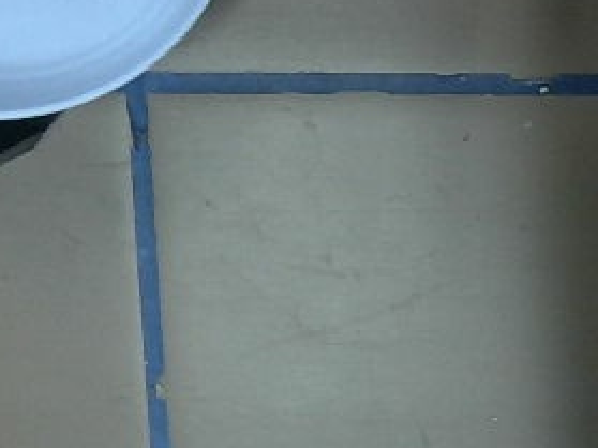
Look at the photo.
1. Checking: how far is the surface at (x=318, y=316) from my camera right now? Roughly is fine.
49 cm
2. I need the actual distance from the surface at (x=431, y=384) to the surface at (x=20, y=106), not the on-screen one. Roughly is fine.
23 cm
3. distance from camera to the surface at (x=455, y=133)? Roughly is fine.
46 cm
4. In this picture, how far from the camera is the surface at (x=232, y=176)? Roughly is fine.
48 cm
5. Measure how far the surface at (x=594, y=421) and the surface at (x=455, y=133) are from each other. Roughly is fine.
16 cm
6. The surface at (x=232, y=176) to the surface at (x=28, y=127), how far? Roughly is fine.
9 cm
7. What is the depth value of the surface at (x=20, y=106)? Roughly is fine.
44 cm
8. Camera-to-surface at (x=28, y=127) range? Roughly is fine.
47 cm
